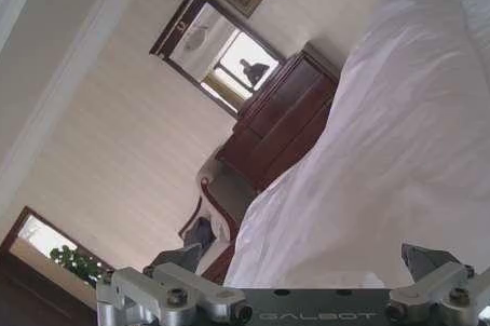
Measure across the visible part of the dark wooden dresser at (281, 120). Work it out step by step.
True size ≈ 116.4 cm
Edges: (237, 171), (330, 65)
Apparent size = √((330 − 237)² + (171 − 65)²) = 141 px
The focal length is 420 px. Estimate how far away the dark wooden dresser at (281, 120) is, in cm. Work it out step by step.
Distance from the camera = focal length × true size / apparent size = 420 × 116.4 / 141 = 346.7 cm
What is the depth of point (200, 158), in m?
4.099
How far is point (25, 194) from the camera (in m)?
4.512
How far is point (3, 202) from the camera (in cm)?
457.1
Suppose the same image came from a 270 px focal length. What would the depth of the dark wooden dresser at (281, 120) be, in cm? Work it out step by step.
Distance from the camera = focal length × true size / apparent size = 270 × 116.4 / 141 = 222.9 cm
